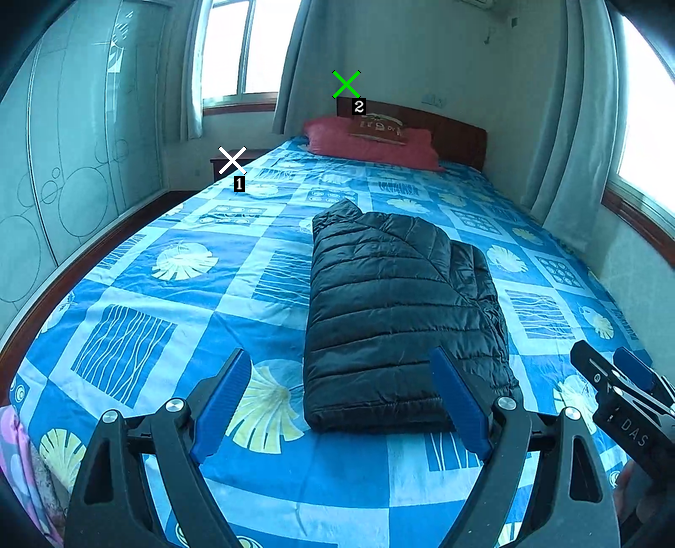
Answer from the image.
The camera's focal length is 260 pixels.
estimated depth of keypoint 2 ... 150.4 cm
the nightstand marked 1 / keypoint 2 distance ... 102.0 cm
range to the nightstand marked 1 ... 158.3 cm
